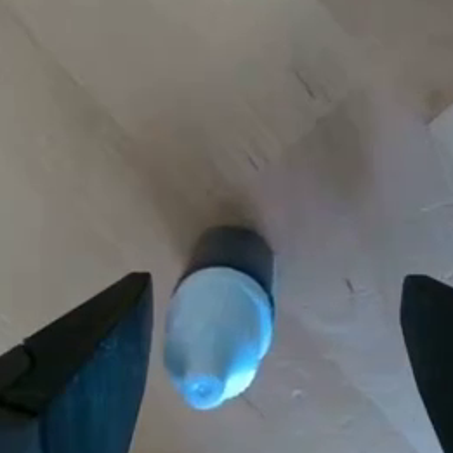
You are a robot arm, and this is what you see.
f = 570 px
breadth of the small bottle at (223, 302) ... 18 millimetres
